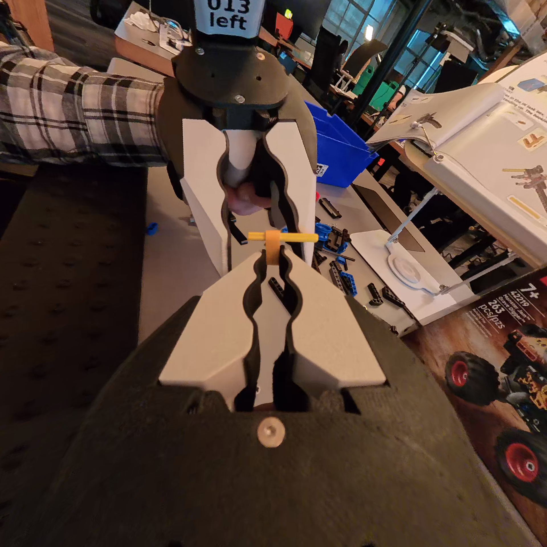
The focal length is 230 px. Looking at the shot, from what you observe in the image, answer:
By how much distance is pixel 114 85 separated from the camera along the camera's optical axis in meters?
0.227

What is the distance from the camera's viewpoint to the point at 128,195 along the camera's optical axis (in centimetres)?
26.0

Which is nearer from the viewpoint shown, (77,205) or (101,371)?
(101,371)

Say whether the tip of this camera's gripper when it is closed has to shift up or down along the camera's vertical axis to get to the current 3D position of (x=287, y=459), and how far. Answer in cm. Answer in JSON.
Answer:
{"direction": "down", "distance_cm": 5.2}

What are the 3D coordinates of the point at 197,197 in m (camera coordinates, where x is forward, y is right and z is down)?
(0.126, -0.042, -0.042)

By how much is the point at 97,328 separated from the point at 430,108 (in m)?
0.565

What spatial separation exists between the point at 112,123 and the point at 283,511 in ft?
1.046

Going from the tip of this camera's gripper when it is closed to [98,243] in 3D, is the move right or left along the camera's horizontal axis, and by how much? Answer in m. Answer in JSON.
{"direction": "left", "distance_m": 0.159}

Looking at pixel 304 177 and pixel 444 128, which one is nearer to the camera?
pixel 304 177

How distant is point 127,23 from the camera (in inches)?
23.93

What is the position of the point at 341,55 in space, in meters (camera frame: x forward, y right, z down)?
(4.156, 1.225, -3.945)

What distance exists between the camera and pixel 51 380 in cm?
14.1

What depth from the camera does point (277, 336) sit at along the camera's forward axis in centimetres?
25.0

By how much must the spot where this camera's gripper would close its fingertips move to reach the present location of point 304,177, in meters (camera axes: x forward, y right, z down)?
(-0.007, 0.019, -0.046)

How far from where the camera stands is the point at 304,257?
136 mm

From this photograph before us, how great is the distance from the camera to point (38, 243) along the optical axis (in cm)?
18.7

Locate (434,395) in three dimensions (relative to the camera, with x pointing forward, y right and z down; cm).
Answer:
(6.0, 4.3, 3.2)

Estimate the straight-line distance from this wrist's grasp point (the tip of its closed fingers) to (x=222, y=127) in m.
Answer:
0.089

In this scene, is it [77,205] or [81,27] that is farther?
[81,27]

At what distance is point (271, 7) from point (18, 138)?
5185 mm

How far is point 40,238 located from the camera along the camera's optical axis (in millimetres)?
190

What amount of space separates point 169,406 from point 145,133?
0.278 meters

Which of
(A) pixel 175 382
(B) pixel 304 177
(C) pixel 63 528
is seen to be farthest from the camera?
(B) pixel 304 177

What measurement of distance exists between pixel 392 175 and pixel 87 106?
3863 mm

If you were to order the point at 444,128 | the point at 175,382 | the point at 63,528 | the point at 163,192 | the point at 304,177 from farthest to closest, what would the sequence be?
1. the point at 444,128
2. the point at 163,192
3. the point at 304,177
4. the point at 175,382
5. the point at 63,528

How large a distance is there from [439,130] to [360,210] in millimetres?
231

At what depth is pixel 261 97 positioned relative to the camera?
0.148m
